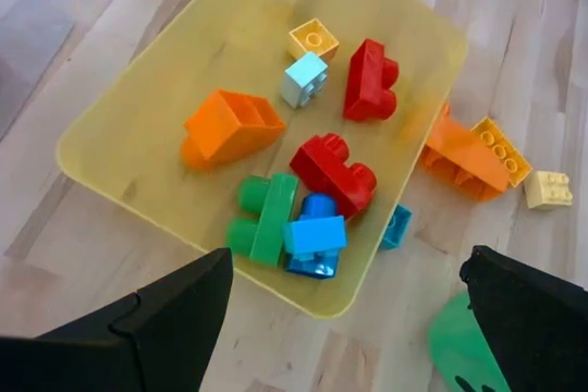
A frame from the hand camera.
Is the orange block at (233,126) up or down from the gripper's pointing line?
Up
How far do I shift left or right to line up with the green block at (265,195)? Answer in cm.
Left: 4.6 cm
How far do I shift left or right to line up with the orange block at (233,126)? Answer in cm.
Left: 6.3 cm
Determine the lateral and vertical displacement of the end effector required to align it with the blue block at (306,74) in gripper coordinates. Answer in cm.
Left: 1.8 cm, up: 5.3 cm
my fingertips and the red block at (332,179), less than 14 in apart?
Yes
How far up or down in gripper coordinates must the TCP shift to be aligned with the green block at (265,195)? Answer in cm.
Down: 2.6 cm
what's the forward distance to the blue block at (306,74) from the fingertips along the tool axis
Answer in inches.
About 7.7 in
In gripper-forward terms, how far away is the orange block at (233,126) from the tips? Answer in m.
About 0.130 m
